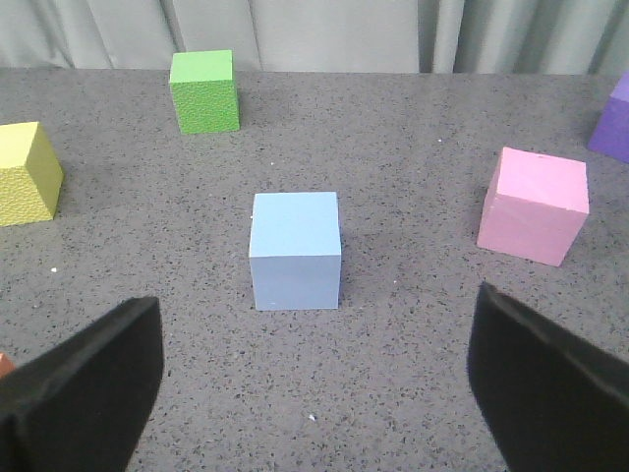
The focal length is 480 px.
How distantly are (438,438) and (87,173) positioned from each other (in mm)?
381

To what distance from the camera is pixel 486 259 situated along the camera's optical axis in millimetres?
385

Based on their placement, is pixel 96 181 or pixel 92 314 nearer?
pixel 92 314

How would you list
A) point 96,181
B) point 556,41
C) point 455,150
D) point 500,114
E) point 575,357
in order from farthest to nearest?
point 556,41
point 500,114
point 455,150
point 96,181
point 575,357

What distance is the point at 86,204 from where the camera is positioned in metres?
0.433

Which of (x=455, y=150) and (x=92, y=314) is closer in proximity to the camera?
(x=92, y=314)

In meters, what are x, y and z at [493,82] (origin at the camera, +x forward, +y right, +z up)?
(0.583, 0.215, 0.159)

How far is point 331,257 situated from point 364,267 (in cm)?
7.6

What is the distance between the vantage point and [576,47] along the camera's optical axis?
1.913 ft

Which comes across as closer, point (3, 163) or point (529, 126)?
point (3, 163)

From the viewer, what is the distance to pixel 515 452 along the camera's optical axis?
0.289 feet

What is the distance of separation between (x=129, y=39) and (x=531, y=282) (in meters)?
0.512

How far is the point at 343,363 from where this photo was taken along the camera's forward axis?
1.055ft

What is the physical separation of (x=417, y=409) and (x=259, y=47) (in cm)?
45.7

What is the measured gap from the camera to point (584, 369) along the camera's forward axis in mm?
72

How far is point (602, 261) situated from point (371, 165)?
21.1 centimetres

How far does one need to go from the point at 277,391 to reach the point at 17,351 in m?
0.180

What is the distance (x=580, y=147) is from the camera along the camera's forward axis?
0.489 metres

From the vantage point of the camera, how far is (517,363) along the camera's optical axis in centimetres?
8.8

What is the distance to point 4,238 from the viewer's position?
1.322 ft

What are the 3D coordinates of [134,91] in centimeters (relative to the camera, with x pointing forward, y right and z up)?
(56.9, -21.3, 14.3)

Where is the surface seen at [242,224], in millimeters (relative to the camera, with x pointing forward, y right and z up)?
(414, -63, -9)

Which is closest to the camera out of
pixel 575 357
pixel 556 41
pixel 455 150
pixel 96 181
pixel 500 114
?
pixel 575 357
